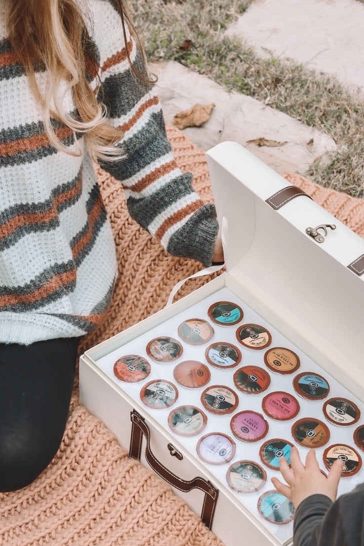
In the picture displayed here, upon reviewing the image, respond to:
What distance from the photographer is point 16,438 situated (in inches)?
59.4

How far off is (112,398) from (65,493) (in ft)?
0.61

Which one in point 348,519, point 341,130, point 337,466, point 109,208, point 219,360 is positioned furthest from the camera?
point 341,130

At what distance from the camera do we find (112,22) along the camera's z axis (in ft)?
4.97

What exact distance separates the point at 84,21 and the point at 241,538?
0.86 meters

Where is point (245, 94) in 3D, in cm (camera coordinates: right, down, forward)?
(18, -50, 250)

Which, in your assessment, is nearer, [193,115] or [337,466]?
[337,466]

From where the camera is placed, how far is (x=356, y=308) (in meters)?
1.47

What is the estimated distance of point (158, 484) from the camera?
1.57 m

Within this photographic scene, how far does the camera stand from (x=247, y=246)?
164 centimetres

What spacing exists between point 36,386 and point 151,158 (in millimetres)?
455

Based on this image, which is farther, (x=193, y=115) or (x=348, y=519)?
(x=193, y=115)

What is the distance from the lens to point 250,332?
1668mm

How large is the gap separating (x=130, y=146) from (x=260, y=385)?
48cm

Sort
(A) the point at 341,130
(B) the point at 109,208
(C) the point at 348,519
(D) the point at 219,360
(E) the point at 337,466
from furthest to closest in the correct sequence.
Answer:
(A) the point at 341,130
(B) the point at 109,208
(D) the point at 219,360
(E) the point at 337,466
(C) the point at 348,519

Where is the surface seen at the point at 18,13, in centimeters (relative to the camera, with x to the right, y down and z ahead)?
(-26, -40, 139)

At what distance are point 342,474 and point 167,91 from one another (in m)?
1.35

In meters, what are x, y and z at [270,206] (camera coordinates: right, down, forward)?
(0.14, -0.11, 1.48)

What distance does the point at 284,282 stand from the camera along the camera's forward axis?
1625 mm

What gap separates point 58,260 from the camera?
5.29 feet

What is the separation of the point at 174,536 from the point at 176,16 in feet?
5.51

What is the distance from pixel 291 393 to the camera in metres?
1.59

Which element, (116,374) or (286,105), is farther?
(286,105)
